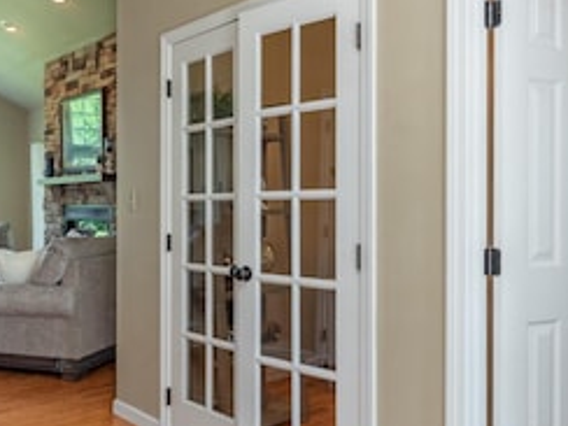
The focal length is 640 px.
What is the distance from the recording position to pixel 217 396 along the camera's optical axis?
10.1 feet

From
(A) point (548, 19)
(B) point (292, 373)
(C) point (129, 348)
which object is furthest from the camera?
(C) point (129, 348)

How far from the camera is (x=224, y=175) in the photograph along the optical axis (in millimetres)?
3016

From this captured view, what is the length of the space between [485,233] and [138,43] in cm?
233

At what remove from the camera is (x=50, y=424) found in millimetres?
3574

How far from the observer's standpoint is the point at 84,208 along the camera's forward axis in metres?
7.82

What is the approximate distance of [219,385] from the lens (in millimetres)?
3057

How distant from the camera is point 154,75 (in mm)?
3440

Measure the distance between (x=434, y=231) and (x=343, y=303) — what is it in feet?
1.60

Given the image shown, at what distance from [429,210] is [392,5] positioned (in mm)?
723

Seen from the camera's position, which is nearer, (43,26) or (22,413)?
(22,413)

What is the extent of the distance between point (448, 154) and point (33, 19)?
20.7 ft

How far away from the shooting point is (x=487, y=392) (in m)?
2.09

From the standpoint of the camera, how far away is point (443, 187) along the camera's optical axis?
2.10 meters

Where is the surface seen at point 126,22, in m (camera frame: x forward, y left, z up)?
(3.66, 0.92, 1.10)

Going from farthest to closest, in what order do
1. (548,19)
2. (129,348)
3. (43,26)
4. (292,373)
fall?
(43,26), (129,348), (292,373), (548,19)

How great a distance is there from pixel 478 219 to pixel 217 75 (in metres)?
1.52

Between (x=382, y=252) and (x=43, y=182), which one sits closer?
(x=382, y=252)

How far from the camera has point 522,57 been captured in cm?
209

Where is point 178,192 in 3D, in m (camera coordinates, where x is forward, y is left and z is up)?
(3.27, 0.55, 0.11)

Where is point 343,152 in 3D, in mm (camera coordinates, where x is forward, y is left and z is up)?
(2411, -214, 226)

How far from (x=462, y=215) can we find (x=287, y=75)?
0.98m

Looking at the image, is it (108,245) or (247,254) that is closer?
(247,254)
